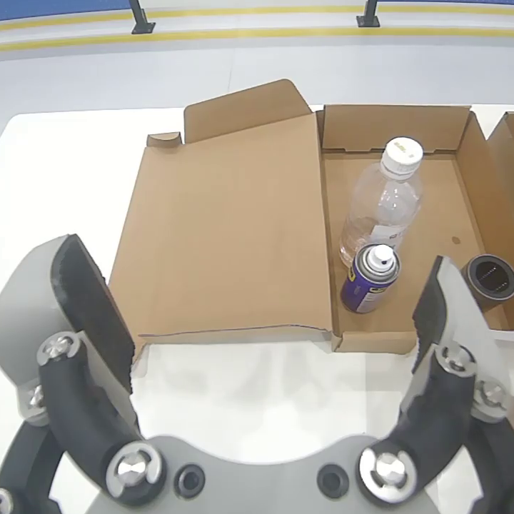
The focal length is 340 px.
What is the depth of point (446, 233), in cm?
44.1
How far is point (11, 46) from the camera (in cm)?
221.7
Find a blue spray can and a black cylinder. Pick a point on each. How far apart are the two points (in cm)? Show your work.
Blue spray can: pixel (371, 277), depth ≈ 31.5 cm
Black cylinder: pixel (492, 277), depth ≈ 35.0 cm
Offset in the image plane ≈ 14.0 cm
Depth offset = 35.0 − 31.5 = 3.5 cm
Total distance = √(offset in the image plane² + depth offset²) = √(14.0² + 3.5²) = 14.4 cm
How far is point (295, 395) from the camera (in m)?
0.359
